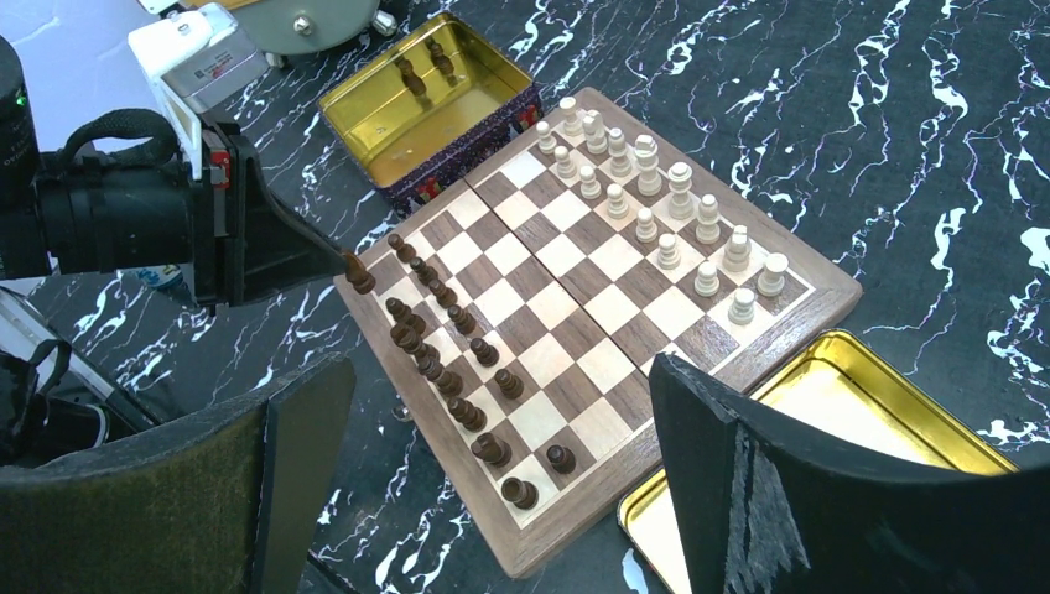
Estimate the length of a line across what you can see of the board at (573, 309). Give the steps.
Physical span ~ 28.4 cm
Edge pixels: (423, 432), (726, 186)
Apparent span = sqrt((726 - 423)**2 + (432 - 186)**2) = 390 px
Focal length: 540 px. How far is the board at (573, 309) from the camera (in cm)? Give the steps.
Distance from the camera = focal length * physical span / apparent span = 540 * 28.4 / 390 = 39.3 cm
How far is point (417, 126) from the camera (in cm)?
55.3
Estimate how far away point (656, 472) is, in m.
0.32
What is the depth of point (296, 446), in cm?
11.2
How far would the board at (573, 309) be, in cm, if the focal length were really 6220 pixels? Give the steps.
Distance from the camera = focal length * physical span / apparent span = 6220 * 28.4 / 390 = 452.9 cm
